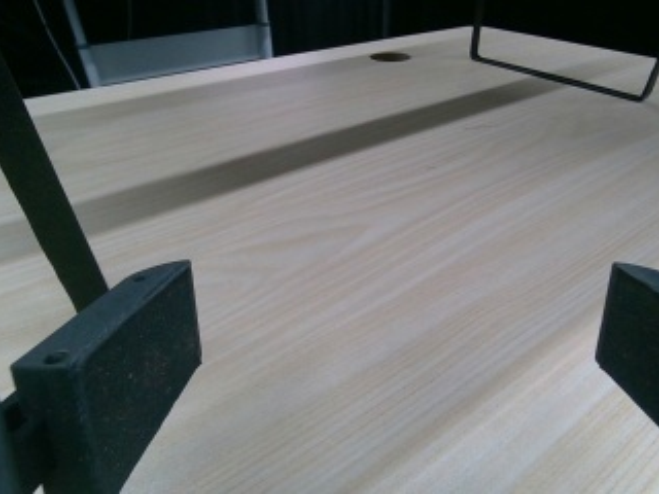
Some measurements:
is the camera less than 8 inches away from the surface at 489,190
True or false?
False
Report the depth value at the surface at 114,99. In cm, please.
56.5 centimeters
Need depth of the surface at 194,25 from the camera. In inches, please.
70.3 inches
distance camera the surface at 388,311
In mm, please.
239 millimeters
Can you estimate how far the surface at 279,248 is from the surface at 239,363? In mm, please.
95 millimeters
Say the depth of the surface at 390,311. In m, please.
0.239 meters
